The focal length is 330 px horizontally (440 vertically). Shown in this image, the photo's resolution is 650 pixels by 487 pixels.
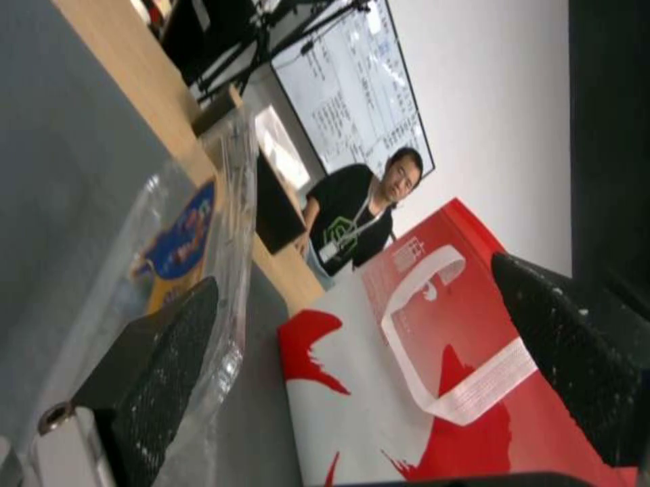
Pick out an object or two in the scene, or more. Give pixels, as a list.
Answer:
- colourful label (180, 239)

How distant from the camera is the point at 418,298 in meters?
0.36

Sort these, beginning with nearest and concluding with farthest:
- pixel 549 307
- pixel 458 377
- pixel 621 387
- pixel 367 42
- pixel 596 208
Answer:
pixel 621 387 → pixel 549 307 → pixel 458 377 → pixel 367 42 → pixel 596 208

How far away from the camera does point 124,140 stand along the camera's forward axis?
340 mm

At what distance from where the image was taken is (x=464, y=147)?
2.97 metres

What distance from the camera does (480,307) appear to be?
32.2 centimetres

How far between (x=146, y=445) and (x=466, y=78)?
310.6 cm

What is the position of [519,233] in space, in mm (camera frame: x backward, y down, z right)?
(-3506, -106, 2079)

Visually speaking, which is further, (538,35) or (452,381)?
(538,35)

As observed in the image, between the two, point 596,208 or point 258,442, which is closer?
point 258,442

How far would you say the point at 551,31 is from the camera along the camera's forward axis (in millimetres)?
2712

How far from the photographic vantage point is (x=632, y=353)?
0.07 metres

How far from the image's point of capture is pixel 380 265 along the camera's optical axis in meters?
0.44

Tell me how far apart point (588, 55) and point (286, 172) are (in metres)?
3.32

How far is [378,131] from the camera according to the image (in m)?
2.75

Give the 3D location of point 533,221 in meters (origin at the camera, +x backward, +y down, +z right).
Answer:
(-3.470, -0.202, 2.210)

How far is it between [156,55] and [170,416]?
1.851 ft

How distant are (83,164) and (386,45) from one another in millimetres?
2529
